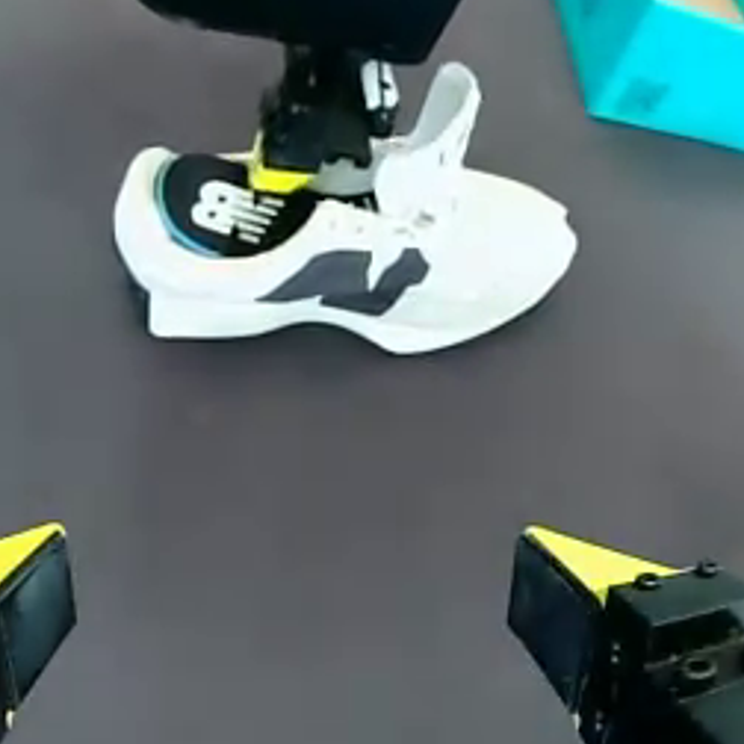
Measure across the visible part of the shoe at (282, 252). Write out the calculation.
True span ≈ 24.4 cm
Opposite edges: (145, 291), (520, 186)
Span in pixels = √((520 − 145)² + (291 − 186)²) = 389 px
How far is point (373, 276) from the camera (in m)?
0.346
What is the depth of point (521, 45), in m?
0.521
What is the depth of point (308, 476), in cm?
36.3
